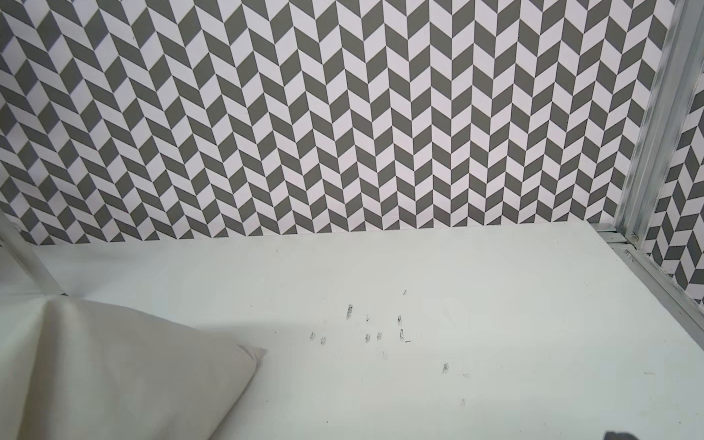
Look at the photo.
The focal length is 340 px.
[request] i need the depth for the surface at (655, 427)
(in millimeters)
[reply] 189 mm.
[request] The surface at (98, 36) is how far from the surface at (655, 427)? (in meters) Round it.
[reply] It's about 0.64 m.
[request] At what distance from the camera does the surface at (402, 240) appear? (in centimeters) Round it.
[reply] It's about 44 cm away.
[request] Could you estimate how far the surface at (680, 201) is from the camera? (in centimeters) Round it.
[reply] Its depth is about 35 cm.
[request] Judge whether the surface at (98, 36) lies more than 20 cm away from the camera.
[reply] Yes
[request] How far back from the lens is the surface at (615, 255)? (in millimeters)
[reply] That's 364 mm.
